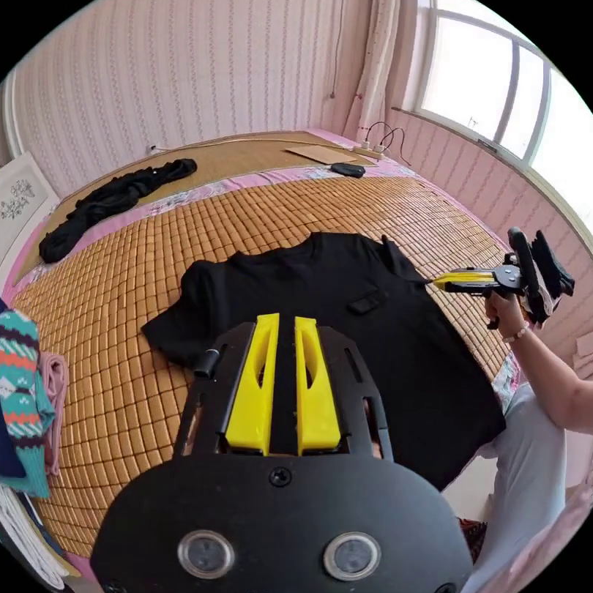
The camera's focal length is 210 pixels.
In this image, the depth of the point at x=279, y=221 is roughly 542 mm.
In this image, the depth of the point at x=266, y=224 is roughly 530 mm.
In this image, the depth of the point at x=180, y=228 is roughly 510 mm.
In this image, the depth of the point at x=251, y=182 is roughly 699 mm.
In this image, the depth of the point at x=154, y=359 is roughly 285 mm.
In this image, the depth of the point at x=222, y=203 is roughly 593 mm.
